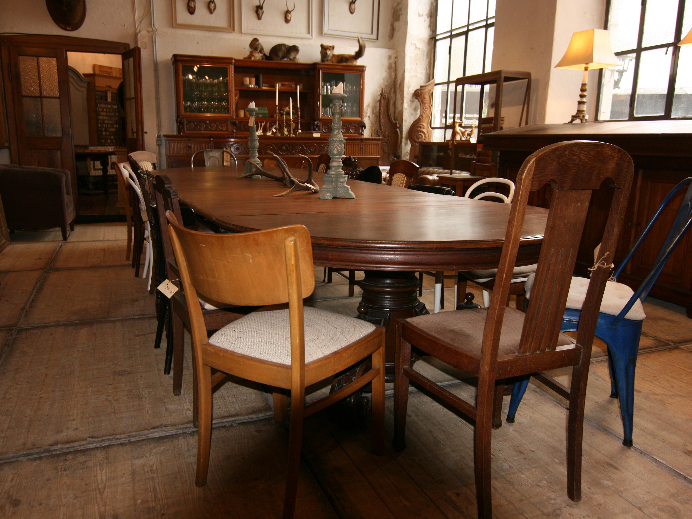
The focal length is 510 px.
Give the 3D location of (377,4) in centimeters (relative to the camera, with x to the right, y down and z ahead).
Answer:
(49, -401, 798)

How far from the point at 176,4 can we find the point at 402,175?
16.3 feet

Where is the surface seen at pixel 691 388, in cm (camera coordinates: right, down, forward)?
(145, 54, 216)

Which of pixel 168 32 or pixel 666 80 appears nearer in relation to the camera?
pixel 666 80

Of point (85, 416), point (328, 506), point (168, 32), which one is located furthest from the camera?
point (168, 32)

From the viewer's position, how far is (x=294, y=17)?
744cm

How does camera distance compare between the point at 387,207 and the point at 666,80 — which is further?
the point at 666,80

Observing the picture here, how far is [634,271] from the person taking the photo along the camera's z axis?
131 inches

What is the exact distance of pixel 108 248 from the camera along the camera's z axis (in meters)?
4.83

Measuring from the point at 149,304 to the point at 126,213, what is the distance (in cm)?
126

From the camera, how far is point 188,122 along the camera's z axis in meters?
6.76

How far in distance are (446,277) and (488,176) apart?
2923mm

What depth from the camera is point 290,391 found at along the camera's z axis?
4.97ft

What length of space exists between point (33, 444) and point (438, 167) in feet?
21.3

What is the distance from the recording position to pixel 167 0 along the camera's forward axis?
684 cm

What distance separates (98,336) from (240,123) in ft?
16.8

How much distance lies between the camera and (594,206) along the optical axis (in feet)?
11.7

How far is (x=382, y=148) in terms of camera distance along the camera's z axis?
827 cm

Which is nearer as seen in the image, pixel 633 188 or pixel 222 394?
pixel 222 394

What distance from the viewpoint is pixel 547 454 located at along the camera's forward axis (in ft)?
5.45

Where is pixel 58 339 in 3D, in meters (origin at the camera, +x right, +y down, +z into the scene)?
(-1.46, 0.41, 2.55)

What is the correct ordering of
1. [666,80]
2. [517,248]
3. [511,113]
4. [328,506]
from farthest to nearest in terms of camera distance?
[511,113] > [666,80] > [328,506] > [517,248]

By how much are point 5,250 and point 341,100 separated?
13.4ft
